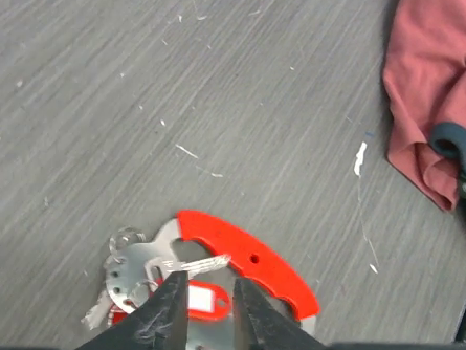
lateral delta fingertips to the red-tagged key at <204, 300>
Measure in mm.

4 mm left.

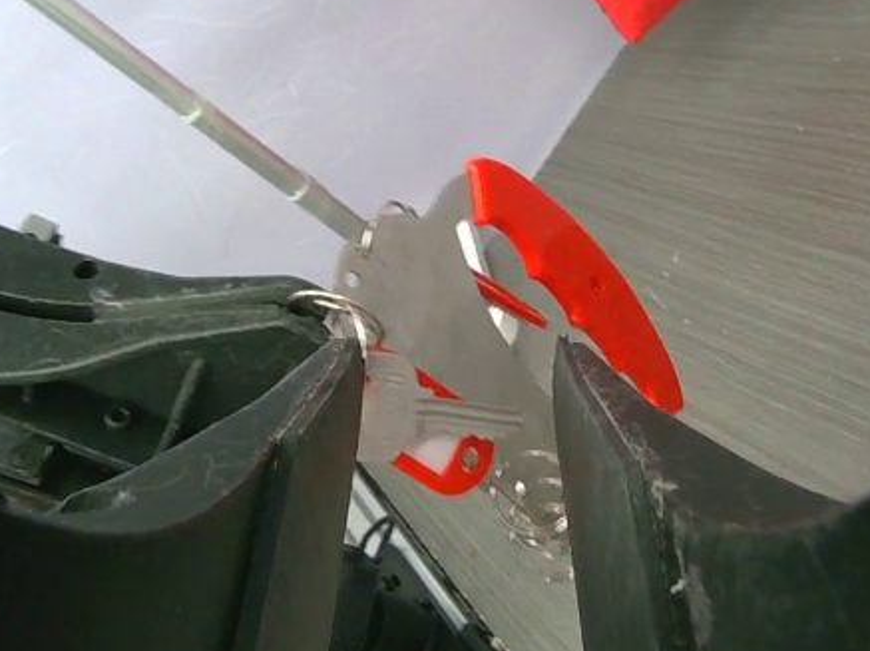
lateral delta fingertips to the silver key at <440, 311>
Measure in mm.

4 mm left.

